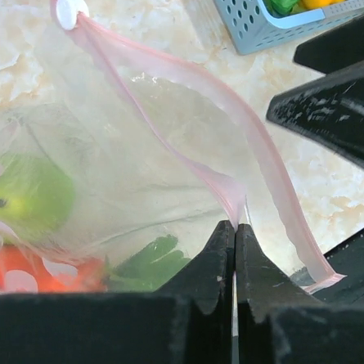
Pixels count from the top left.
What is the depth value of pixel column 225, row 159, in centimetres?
Estimated at 37.4 centimetres.

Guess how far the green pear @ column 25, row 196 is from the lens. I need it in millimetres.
Somewhere near 332 millimetres.

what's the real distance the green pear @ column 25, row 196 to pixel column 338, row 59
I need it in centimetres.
That's roughly 28.0 centimetres.

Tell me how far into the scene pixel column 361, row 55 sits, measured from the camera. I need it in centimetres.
The camera is 21.5 centimetres from pixel column 361, row 55.

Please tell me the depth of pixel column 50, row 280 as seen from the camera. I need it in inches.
Depth: 12.7 inches.

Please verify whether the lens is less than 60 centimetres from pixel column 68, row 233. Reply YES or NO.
YES.

